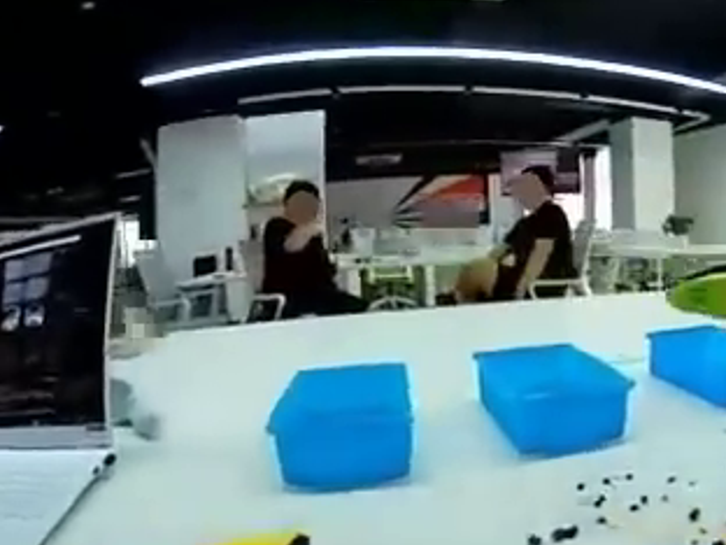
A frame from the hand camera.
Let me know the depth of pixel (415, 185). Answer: around 5.459 meters
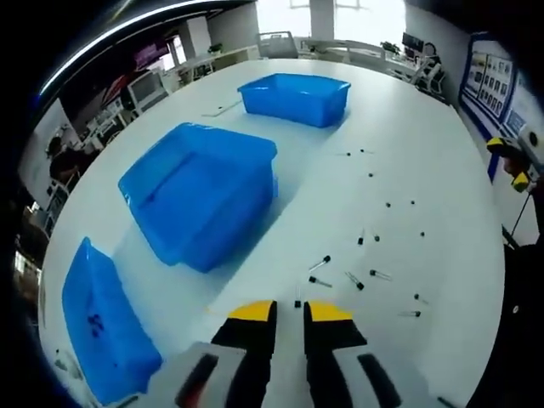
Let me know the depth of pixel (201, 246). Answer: around 0.116 meters
